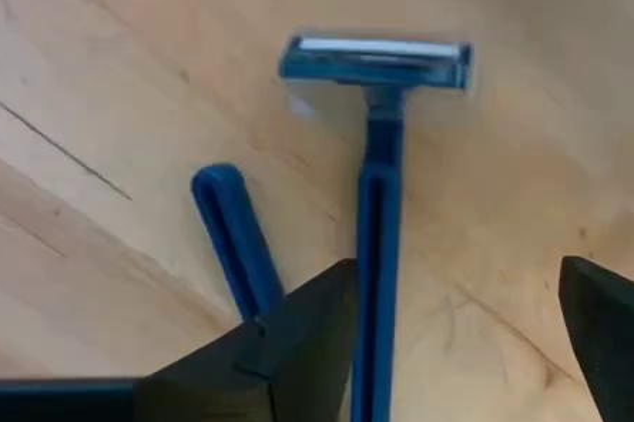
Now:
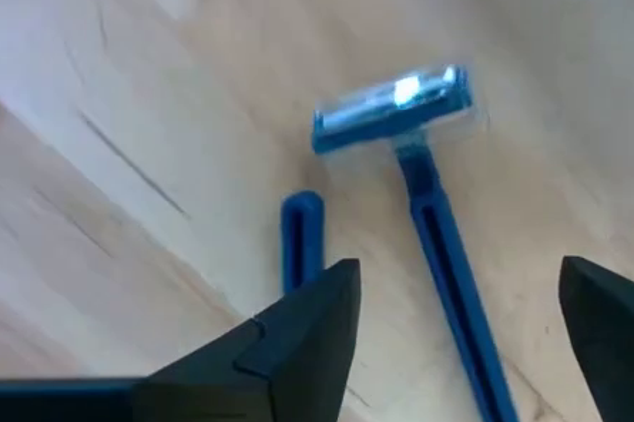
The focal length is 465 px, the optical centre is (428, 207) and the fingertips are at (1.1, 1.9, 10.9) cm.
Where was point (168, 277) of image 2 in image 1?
[124, 269]
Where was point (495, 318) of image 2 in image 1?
[487, 279]
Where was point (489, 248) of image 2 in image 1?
[468, 202]
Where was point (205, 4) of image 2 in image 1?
out of view
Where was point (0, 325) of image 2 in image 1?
out of view
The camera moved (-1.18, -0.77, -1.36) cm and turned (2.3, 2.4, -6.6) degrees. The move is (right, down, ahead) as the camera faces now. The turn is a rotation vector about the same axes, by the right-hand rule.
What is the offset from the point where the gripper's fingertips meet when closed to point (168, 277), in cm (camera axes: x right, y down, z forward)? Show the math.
In image 1: (124, 269)
Lens distortion: small
Corrected for the turn = (124, 269) rotated by (-2.3, -2.4, 6.6) degrees = (87, 252)
Parallax in x = 87 - 168 = -81 px
Pixels from centre = 87 - 428 = -341 px
Depth = (focal length * move right - pixels from centre * move ahead) / parallax = (465 * (-1.18) - (-341) * (-1.36)) / (-81) = (-548.7 - 463.76) / (-81) = -1012.46 / (-81) = 12.5 cm
Right of the camera = (x - centre x) * depth / focal length = (168 - 428) * 12.5 / 465 = -7.0 cm
Down from the camera = (y - centre y) * depth / focal length = (277 - 207) * 12.5 / 465 = 1.9 cm
Offset = (right, down, depth) - fingertips = (-7.0, 1.9, 12.5) - (1.1, 1.9, 10.9) = (-8.1, 0.0, 1.6) cm
Between the fingers? no
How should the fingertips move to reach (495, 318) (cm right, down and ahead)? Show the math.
In image 1: (487, 279)
Lens distortion: small
Corrected for the turn = (487, 279) rotated by (-2.3, -2.4, 6.6) degrees = (458, 303)
Parallax in x = 458 - 495 = -37 px
Pixels from centre = 458 - 428 = 30 px
Depth = (focal length * move right - pixels from centre * move ahead) / parallax = (465 * (-1.18) - 30 * (-1.36)) / (-37) = (-548.7 - (-40.8)) / (-37) = -507.9 / (-37) = 13.7 cm
Right of the camera = (x - centre x) * depth / focal length = (495 - 428) * 13.7 / 465 = 2.0 cm
Down from the camera = (y - centre y) * depth / focal length = (318 - 207) * 13.7 / 465 = 3.3 cm
Offset = (right, down, depth) - fingertips = (2.0, 3.3, 13.7) - (1.1, 1.9, 10.9) = (0.9, 1.4, 2.8) cm
Between the fingers? no
